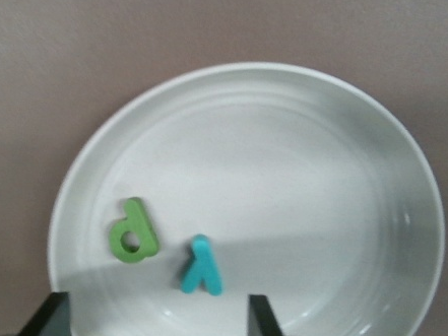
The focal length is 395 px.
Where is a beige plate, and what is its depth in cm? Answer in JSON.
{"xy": [298, 167], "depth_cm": 20.8}
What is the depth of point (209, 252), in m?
0.213
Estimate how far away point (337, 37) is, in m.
0.197
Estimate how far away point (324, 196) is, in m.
0.212
